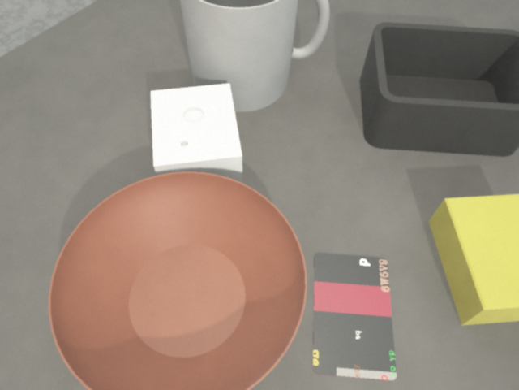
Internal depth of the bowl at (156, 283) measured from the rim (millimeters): 39
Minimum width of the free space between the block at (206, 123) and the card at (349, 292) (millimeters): 80
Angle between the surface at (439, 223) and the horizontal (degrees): 90
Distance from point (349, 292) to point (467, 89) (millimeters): 240
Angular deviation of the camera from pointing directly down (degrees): 32
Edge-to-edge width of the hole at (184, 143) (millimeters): 6
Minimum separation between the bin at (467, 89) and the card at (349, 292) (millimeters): 104
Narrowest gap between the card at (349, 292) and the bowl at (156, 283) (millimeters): 31
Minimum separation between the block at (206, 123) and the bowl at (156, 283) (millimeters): 6
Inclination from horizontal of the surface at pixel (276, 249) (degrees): 46
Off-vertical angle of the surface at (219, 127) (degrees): 90
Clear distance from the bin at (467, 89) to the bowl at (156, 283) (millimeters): 124
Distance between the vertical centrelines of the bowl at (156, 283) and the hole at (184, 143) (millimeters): 102
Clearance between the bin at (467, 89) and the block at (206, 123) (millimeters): 114
